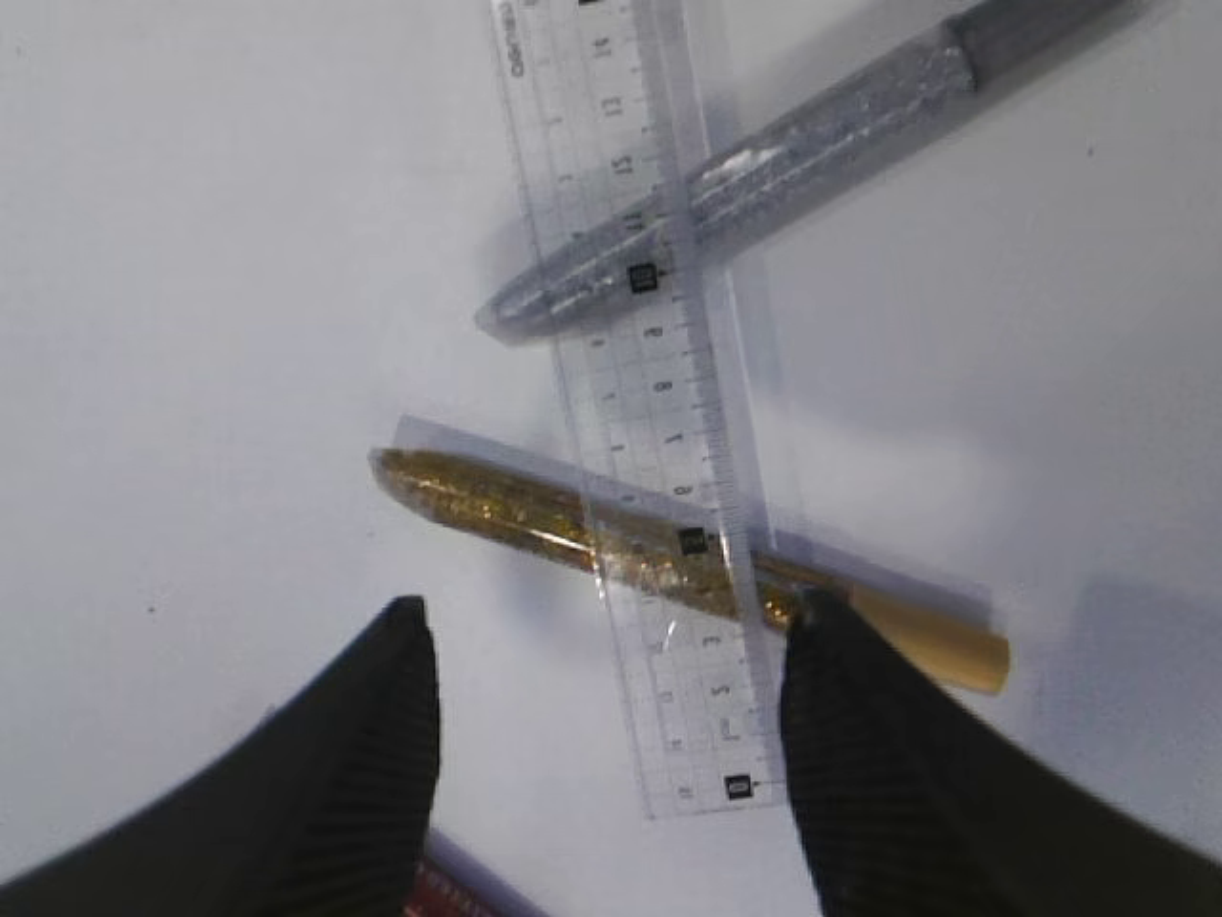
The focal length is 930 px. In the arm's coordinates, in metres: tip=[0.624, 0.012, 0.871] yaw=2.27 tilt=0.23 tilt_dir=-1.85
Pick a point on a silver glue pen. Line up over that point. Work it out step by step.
Silver glue pen: pixel (802, 161)
Going straight down, the gripper lands at: (645, 470)
Gap right in the picture ≈ 0.028 m
Gap up in the picture ≈ 0.059 m
Picture right, in the arm's axes = (cos(yaw), sin(yaw)) = (cos(2.27), sin(2.27)) = (-0.644, 0.765)
Picture up, in the arm's axes = (-sin(yaw), cos(yaw)) = (-0.765, -0.644)
Move = gap right × picture right + gap up × picture up = 0.028 × (-0.644, 0.765) + 0.059 × (-0.765, -0.644) = (-0.063, -0.017) m
Goal = tip + move = (0.624, 0.012) + (-0.063, -0.017) = (0.561, -0.005) m
Distance to move = √((-0.063)² + (-0.017)²) = 0.065 m
Already lined up (within 0.02 m)? 0.065 ≥ 0.02, so no
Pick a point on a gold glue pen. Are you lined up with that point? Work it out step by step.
Gold glue pen: pixel (518, 512)
Going straight down, the gripper lands at: (645, 470)
Gap right in the picture ≈ -0.025 m
Gap up in the picture ≈ -0.008 m
Picture right, in the arm's axes = (cos(yaw), sin(yaw)) = (cos(2.27), sin(2.27)) = (-0.644, 0.765)
Picture up, in the arm's axes = (-sin(yaw), cos(yaw)) = (-0.765, -0.644)
Move = gap right × picture right + gap up × picture up = -0.025 × (-0.644, 0.765) + (-0.008) × (-0.765, -0.644) = (0.022, -0.014) m
Goal = tip + move = (0.624, 0.012) + (0.022, -0.014) = (0.646, -0.002) m
Distance to move = √(0.022² + (-0.014)²) = 0.026 m
Lined up (within 0.02 m)? 0.026 ≥ 0.02, so no
